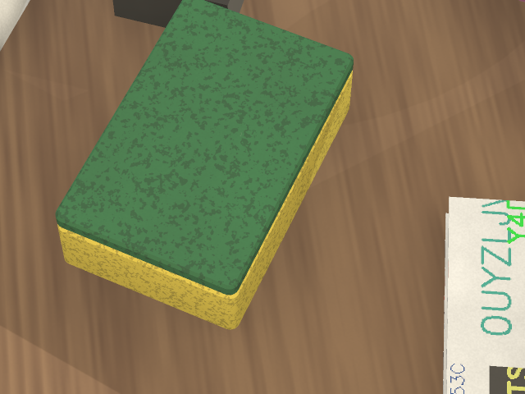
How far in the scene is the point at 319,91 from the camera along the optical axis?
0.573m

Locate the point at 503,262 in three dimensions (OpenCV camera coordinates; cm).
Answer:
(8.2, 2.2, 56.2)

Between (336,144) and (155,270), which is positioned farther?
(336,144)

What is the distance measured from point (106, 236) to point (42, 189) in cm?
5.7

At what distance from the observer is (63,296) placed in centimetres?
56.9

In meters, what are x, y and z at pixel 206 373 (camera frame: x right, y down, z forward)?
(-0.019, 0.059, 0.554)

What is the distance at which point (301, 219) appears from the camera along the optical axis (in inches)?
23.02

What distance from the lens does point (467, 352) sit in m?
0.545

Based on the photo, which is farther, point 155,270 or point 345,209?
point 345,209

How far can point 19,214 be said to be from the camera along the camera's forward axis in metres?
0.585

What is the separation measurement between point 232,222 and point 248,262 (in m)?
0.015

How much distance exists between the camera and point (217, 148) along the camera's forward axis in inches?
22.09

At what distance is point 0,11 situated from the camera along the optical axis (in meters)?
0.605

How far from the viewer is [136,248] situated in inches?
21.30

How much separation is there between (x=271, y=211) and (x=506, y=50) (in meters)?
0.131

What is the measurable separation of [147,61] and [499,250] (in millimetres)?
140

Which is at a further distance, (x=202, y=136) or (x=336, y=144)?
(x=336, y=144)

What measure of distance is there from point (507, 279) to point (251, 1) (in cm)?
15.5

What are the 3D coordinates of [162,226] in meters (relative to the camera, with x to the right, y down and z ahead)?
(-0.033, 0.010, 0.545)

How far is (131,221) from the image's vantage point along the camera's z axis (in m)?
0.546

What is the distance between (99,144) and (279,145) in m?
0.061
